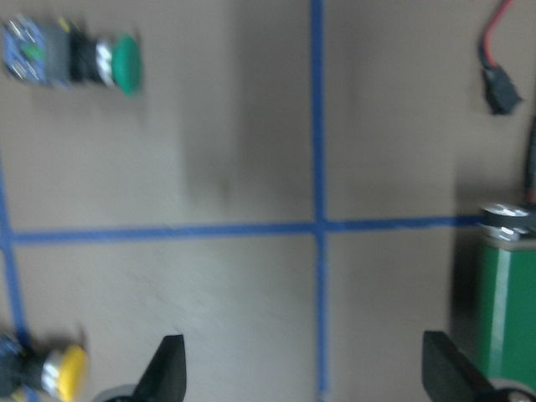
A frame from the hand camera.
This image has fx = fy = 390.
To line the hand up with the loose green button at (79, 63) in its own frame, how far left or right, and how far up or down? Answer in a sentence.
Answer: To line the gripper up with the loose green button at (79, 63) in its own frame, it should move 13.5 cm left and 13.6 cm up.
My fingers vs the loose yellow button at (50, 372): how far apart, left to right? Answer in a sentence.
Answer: With respect to the gripper tips, the lateral displacement of the loose yellow button at (50, 372) is 17.3 cm left.
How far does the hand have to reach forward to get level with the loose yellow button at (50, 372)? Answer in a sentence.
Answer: Looking down the gripper's axis, the fingertips are behind the loose yellow button at (50, 372) by 11.2 cm.
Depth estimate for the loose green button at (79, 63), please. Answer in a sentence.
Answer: From the lens, the loose green button at (79, 63) is about 24.9 cm away.
